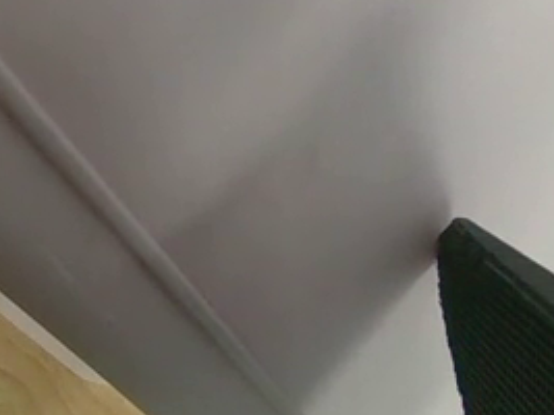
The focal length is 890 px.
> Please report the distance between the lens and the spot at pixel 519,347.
Looks like 11 centimeters.
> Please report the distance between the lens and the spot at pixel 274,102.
Looks like 12 centimeters.
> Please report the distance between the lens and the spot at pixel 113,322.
Looks like 12 centimeters.
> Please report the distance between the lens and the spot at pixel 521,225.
Looks like 17 centimeters.
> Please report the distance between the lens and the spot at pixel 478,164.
Looks like 15 centimeters.
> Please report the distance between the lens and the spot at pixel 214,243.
Looks like 12 centimeters.
